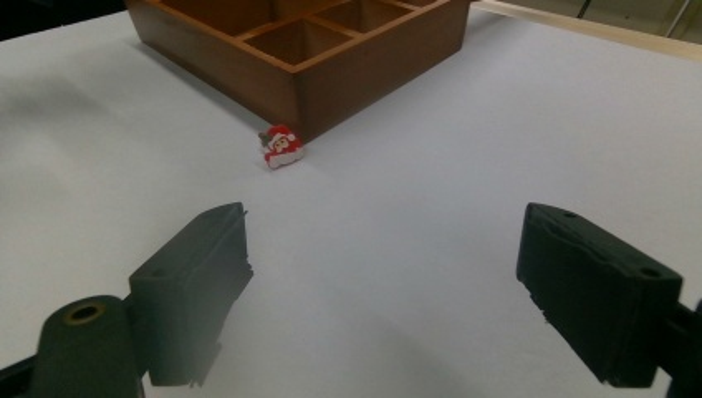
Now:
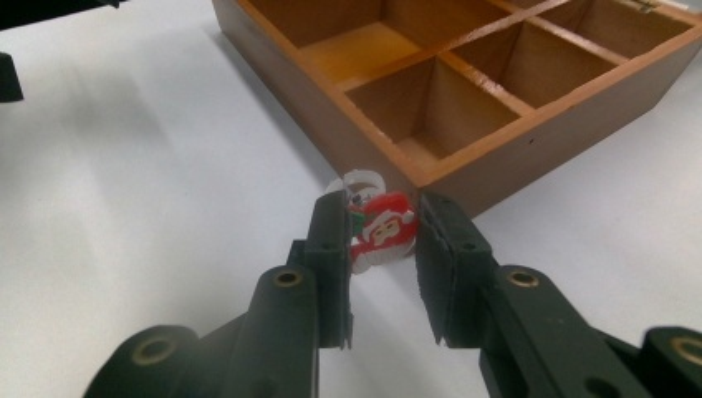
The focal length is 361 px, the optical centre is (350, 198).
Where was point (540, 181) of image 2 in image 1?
[389, 94]
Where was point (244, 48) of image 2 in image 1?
[163, 45]
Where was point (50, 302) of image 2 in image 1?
[34, 214]
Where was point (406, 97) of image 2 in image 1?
[289, 48]
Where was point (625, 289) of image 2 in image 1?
[441, 136]
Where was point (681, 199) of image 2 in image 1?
[474, 91]
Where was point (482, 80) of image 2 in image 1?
[332, 25]
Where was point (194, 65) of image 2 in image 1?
[121, 64]
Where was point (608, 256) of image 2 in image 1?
[431, 122]
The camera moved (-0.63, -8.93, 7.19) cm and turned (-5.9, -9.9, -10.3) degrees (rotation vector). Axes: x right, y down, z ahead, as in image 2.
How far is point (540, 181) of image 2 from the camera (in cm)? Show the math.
In image 1: (389, 94)
Lens distortion: small
Corrected for the turn = (389, 94) rotated by (5.9, 9.9, 10.3) degrees = (480, 63)
Disparity in y = 63 - 181 = -118 px
Pixels from centre = 63 - 198 = -135 px
Depth = (focal length * move down - pixels from centre * move ahead) / disparity = (361 * (-8.93) - (-135) * 7.19) / (-118) = (-3223.73 - (-970.65)) / (-118) = -2253.08 / (-118) = 19.1 cm
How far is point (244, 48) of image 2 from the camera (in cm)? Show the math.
In image 1: (163, 45)
Lens distortion: small
Corrected for the turn = (163, 45) rotated by (5.9, 9.9, 10.3) degrees = (261, -15)
Disparity in y = -15 - 48 = -63 px
Pixels from centre = -15 - 198 = -213 px
Depth = (focal length * move down - pixels from centre * move ahead) / disparity = (361 * (-8.93) - (-213) * 7.19) / (-63) = (-3223.73 - (-1531.47)) / (-63) = -1692.26 / (-63) = 26.9 cm
